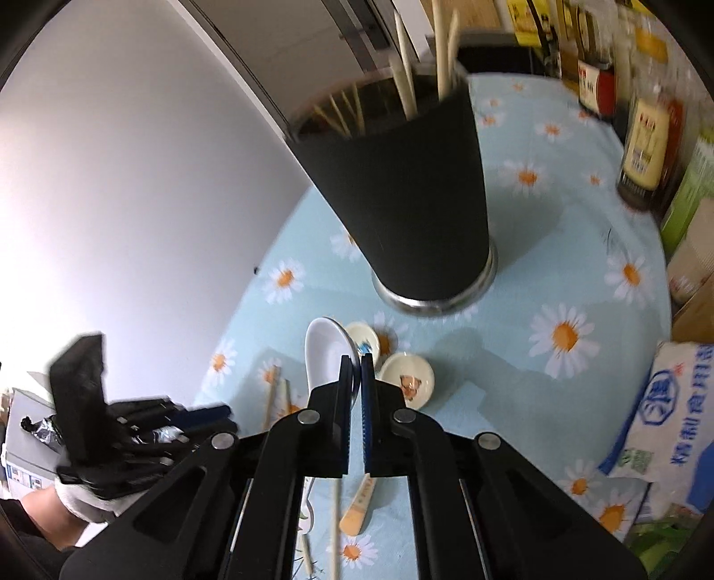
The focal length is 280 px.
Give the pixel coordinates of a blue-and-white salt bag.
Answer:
(670, 415)

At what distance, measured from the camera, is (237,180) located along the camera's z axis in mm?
1342

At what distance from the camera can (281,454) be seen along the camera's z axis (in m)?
0.062

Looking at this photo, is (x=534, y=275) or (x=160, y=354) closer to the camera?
(x=534, y=275)

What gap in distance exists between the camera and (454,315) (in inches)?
8.40

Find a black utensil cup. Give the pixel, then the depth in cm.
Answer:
(402, 179), 11.7 cm

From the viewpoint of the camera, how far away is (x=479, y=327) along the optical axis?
20.0 centimetres

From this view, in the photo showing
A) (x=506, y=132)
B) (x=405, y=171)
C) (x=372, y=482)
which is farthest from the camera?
(x=506, y=132)

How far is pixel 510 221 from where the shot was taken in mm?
229

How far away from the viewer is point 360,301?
10.22 inches

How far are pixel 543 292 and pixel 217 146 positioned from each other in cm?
154.7

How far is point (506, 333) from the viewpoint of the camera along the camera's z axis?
18.7 cm

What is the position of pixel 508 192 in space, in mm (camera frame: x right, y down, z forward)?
(166, -111, 244)

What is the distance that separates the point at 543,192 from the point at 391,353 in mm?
233

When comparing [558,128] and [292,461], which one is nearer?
[292,461]

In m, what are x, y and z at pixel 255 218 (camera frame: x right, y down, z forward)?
(-0.588, -0.460, 1.515)

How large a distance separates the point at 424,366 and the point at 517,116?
400mm

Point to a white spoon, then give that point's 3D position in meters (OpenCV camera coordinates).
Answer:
(324, 353), at (-0.016, 0.030, 0.142)

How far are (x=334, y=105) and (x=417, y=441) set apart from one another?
0.196 meters

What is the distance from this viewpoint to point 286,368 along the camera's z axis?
0.258m
